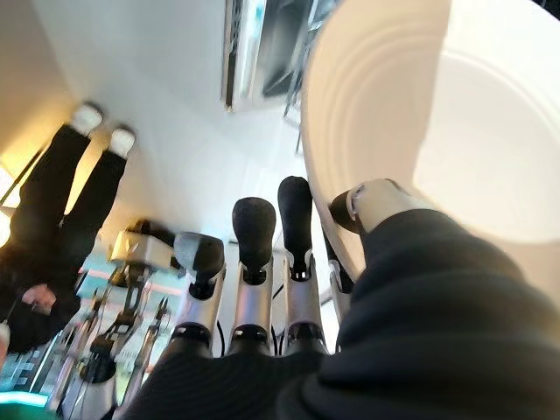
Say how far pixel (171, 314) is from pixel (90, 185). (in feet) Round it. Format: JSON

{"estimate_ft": 3}

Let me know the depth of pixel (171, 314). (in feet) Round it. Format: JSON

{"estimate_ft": 6}

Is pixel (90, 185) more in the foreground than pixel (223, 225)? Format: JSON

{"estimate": true}

